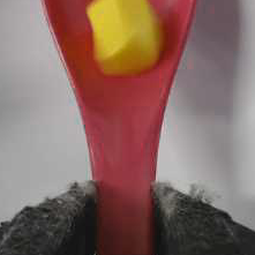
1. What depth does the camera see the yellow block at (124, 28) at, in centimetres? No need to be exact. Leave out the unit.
17
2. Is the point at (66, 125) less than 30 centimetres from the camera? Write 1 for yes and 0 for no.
1
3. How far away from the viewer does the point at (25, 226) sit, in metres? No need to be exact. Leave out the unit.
0.12
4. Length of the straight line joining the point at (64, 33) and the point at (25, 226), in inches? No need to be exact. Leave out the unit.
3
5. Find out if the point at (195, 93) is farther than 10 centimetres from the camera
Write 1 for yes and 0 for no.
1
